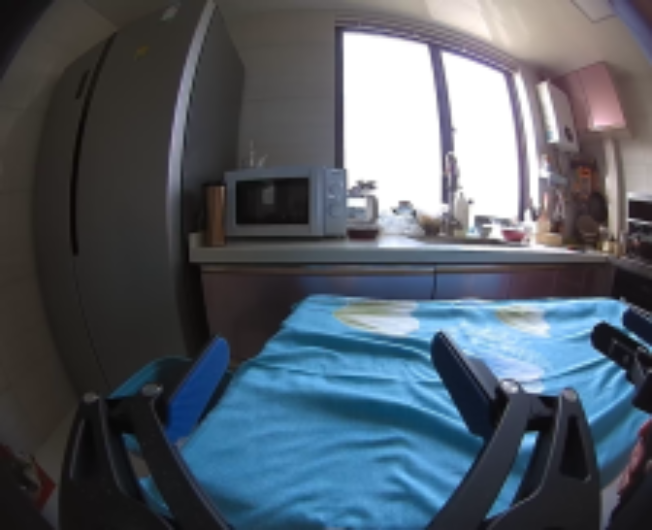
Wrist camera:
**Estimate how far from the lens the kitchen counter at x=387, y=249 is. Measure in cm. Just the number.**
71.1

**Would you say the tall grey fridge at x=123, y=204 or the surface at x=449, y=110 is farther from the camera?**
surface at x=449, y=110

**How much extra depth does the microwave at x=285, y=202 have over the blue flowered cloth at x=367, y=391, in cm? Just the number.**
60.7

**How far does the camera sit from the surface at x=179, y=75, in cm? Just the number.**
48.1

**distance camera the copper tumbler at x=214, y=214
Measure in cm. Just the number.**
70.3

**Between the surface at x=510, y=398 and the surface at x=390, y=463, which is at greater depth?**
surface at x=390, y=463

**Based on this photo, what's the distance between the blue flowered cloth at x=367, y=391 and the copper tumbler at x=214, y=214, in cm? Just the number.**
66.9

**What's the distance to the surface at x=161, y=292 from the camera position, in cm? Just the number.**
60.1

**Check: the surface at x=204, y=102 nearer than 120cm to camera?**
yes

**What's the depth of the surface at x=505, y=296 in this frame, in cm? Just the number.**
76.3

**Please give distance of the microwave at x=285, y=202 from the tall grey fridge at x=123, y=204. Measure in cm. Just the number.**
55.4

